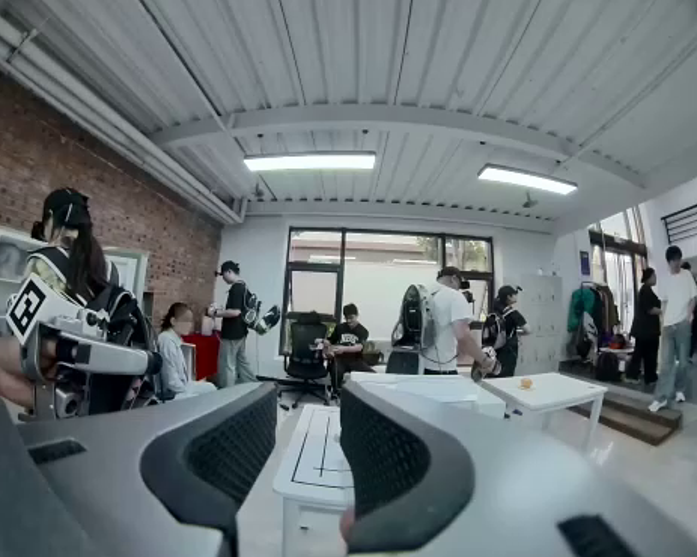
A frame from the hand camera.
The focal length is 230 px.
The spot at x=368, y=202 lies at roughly 3.5 m from the camera.
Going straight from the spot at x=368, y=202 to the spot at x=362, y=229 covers 0.5 m.
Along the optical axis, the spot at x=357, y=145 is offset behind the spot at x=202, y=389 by 0.7 m.
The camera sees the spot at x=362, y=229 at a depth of 3.9 m.
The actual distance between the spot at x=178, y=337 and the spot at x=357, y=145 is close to 2.4 m.
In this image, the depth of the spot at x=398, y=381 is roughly 0.8 m.
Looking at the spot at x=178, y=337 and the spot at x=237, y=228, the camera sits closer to the spot at x=178, y=337.
